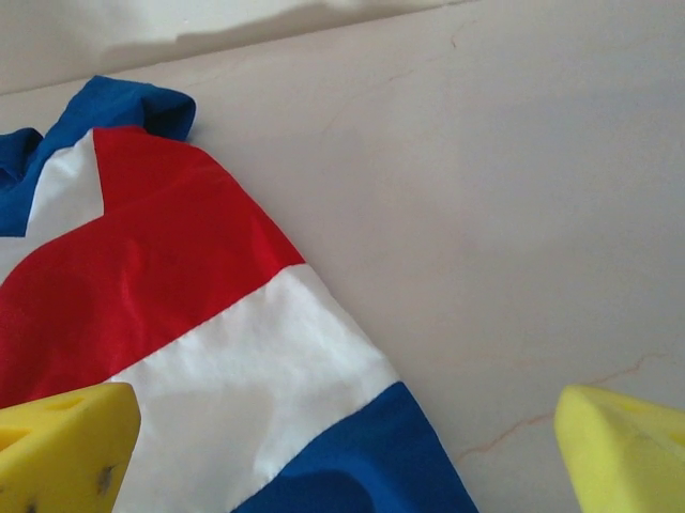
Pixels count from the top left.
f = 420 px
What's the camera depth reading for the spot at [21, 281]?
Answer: Approximately 19.1 cm.
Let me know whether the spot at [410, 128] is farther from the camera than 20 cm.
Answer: Yes.
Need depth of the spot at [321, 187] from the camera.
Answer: Approximately 28.1 cm.
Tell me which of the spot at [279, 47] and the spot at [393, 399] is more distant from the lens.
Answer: The spot at [279, 47].
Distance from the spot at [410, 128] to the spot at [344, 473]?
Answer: Approximately 23.0 cm.
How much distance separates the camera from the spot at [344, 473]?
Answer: Approximately 15.2 cm.
